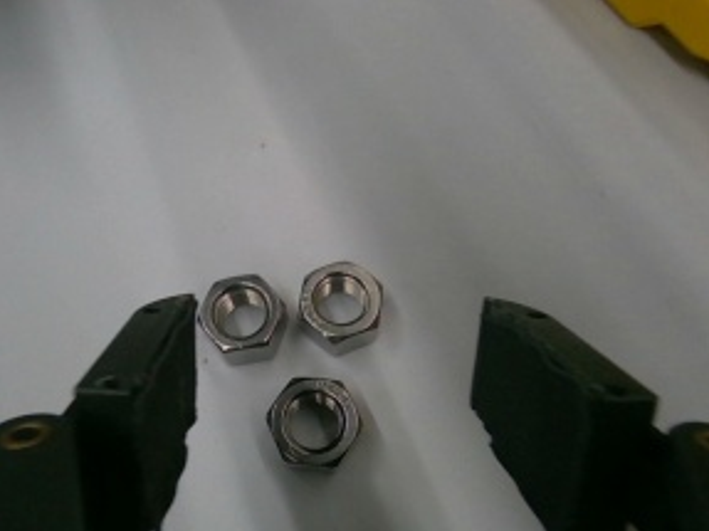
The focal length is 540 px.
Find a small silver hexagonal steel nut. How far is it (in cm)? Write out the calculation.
Location: (243, 290)
Edges: (216, 282), (272, 354)
Apparent size = √((272 - 216)² + (354 - 282)²) = 91 px
True size ≈ 2.4 cm
Depth = focal length · true size / apparent size = 540 · 2.4 / 91 = 14.2 cm
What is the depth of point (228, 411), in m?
0.141
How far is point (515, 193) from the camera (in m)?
0.162
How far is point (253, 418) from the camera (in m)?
0.140
